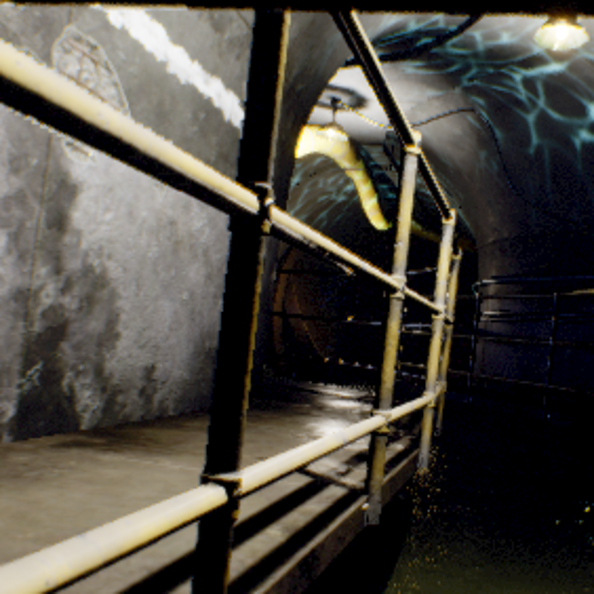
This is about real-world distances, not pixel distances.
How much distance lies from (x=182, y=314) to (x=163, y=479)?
1.66 meters

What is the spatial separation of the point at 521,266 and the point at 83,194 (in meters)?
7.43

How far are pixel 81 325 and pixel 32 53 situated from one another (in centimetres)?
107

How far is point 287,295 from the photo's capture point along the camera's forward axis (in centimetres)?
1444

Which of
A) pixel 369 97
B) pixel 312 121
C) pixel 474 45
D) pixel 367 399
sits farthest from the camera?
pixel 312 121

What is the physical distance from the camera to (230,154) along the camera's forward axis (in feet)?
13.9

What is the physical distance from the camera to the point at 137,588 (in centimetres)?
134

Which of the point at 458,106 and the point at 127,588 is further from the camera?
the point at 458,106

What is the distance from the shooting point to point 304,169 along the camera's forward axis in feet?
41.9

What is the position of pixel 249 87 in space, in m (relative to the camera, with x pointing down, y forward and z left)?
(-0.33, 1.12, 0.06)

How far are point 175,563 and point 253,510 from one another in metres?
0.49

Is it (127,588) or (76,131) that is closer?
(76,131)

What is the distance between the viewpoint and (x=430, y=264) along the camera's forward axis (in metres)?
20.7

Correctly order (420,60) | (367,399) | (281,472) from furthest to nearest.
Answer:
(420,60)
(367,399)
(281,472)

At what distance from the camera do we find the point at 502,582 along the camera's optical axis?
167 inches

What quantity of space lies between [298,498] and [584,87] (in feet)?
21.9

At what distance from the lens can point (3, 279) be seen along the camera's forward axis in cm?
264

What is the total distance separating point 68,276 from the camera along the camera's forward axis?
2.96m

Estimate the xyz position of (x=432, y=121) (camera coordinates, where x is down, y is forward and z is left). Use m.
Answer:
(-2.49, 9.57, -1.99)

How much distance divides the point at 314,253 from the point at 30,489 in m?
1.19

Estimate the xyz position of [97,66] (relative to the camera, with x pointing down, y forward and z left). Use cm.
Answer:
(-93, 299, 78)

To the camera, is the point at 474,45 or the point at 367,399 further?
the point at 474,45

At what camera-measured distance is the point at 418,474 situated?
25.4 feet
